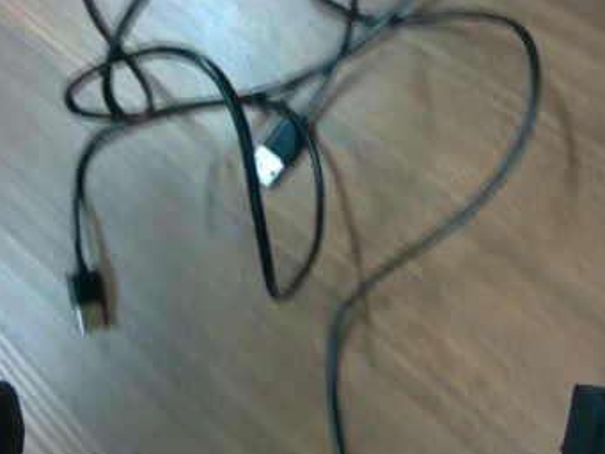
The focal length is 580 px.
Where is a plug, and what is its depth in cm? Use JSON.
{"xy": [86, 281], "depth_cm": 26.7}
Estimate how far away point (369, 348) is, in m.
0.241
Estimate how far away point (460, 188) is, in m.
0.241
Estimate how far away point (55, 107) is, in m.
0.292
